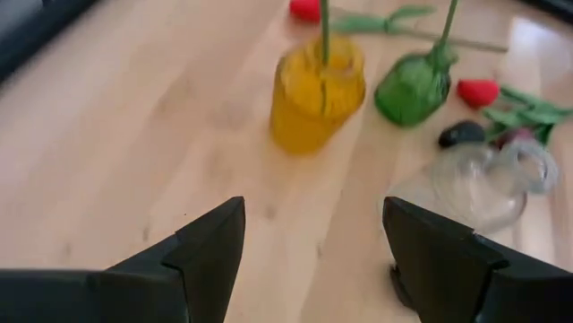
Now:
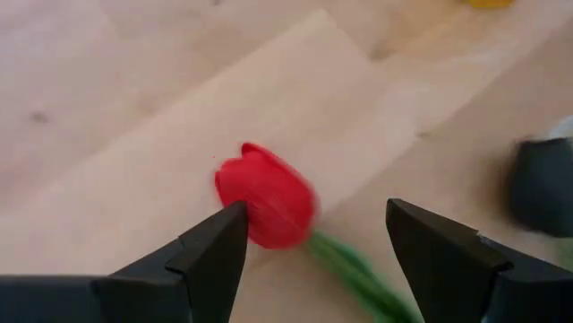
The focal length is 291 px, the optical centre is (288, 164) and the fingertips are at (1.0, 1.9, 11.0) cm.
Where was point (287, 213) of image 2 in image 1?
out of view
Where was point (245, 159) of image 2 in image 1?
out of view
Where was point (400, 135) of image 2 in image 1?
[309, 263]
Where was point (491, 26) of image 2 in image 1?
[319, 167]
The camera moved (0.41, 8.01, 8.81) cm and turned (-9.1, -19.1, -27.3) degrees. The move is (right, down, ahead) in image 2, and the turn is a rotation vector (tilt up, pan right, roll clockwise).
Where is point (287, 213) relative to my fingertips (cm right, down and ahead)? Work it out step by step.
In image 1: out of view, so can't triangulate
Depth ≈ 11.6 cm
Right of the camera = (x - centre x) × depth / focal length = (287 - 288) × 11.6 / 291 = 0.0 cm
Down from the camera = (y - centre y) × depth / focal length = (213 - 164) × 11.6 / 291 = 2.0 cm
From the fingertips = (right, down, depth) - fingertips = (0.0, 2.0, 11.6) - (1.0, 1.9, 11.0) = (-1.0, 0.1, 0.6) cm
Between the fingers? maybe
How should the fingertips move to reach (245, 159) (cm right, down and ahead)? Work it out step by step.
In image 1: out of view, so can't triangulate
Depth ≈ 12.5 cm
Right of the camera = (x - centre x) × depth / focal length = (245 - 288) × 12.5 / 291 = -1.8 cm
Down from the camera = (y - centre y) × depth / focal length = (159 - 164) × 12.5 / 291 = -0.2 cm
From the fingertips = (right, down, depth) - fingertips = (-1.8, -0.2, 12.5) - (1.0, 1.9, 11.0) = (-2.8, -2.1, 1.5) cm
Between the fingers? no
